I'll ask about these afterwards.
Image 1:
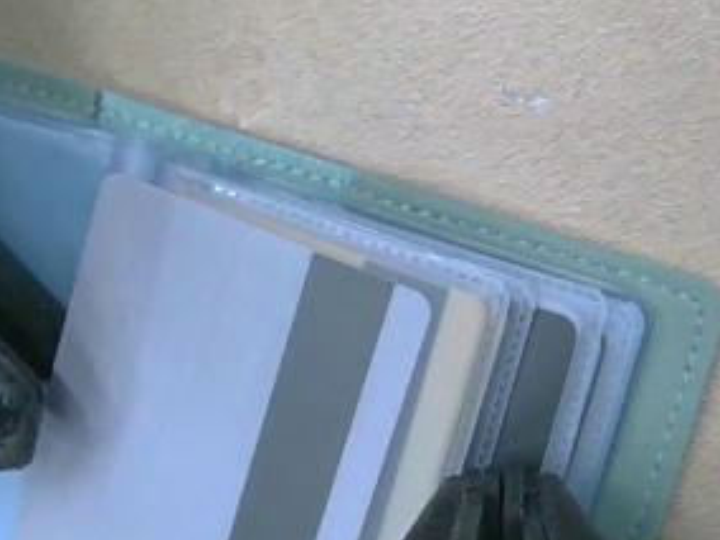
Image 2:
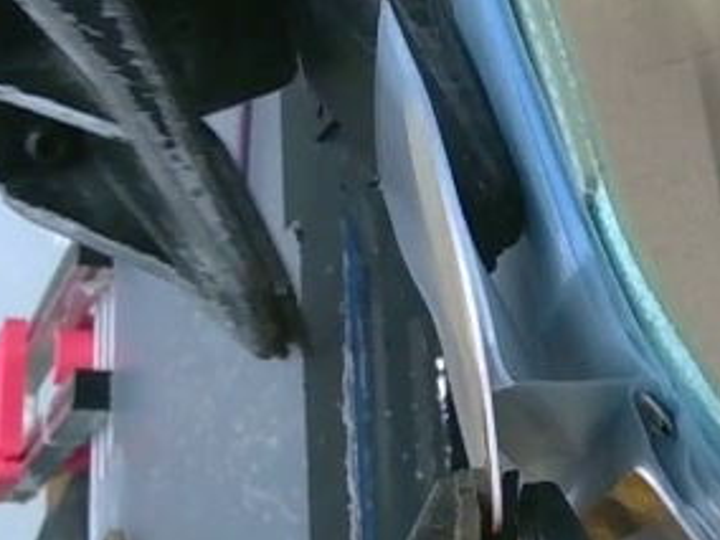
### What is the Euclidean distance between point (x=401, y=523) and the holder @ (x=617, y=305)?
Approx. 233 mm

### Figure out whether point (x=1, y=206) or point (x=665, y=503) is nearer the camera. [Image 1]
Point (x=665, y=503)

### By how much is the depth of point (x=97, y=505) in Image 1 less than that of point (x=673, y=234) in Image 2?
70 mm

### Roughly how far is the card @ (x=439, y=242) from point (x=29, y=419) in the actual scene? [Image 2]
Approx. 970 mm

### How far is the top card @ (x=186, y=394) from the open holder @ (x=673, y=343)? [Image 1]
Approx. 72 mm

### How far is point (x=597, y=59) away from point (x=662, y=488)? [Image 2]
Approx. 169 mm

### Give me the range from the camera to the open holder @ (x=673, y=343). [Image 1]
Approx. 153 mm

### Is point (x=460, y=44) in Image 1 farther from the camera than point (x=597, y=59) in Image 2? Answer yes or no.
No

